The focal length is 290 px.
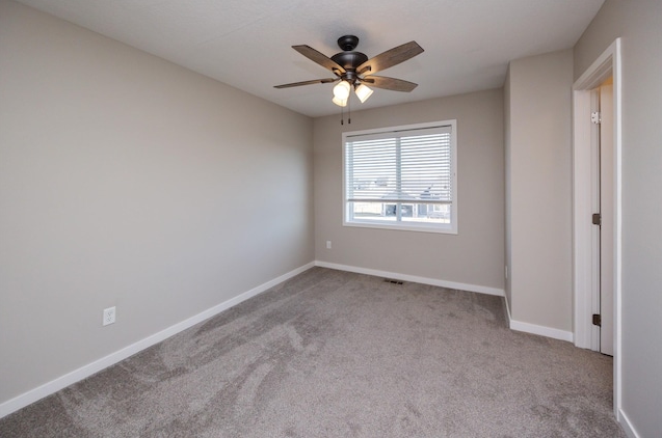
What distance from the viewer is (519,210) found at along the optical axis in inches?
104

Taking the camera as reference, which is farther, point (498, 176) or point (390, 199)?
point (390, 199)

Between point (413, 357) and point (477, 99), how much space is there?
3.09m

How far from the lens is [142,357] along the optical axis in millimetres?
2328

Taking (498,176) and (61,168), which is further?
(498,176)

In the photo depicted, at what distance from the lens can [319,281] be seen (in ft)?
13.5

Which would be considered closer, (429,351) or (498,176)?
(429,351)

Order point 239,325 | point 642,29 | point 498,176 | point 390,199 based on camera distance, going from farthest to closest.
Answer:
point 390,199 → point 498,176 → point 239,325 → point 642,29

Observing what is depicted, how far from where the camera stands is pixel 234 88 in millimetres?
3272

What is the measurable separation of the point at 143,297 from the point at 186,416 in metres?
1.17

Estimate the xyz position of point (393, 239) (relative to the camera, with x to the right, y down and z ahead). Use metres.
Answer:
(0.92, 0.30, 4.26)

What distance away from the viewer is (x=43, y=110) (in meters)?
1.86

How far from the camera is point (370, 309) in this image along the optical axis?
10.5ft

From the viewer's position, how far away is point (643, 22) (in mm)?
1396

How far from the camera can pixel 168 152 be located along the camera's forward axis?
103 inches

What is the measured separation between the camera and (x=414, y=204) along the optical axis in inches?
162

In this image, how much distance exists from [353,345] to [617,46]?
2.63 m

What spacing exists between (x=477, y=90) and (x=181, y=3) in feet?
10.5

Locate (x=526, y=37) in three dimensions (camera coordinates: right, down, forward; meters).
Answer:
(1.52, -1.41, 2.25)

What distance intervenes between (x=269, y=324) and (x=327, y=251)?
82.0 inches

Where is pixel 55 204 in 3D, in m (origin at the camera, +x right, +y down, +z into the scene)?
(-1.84, -0.09, 1.93)

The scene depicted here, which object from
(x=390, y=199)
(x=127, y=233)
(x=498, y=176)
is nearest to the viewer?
(x=127, y=233)

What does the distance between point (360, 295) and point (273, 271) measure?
123 cm
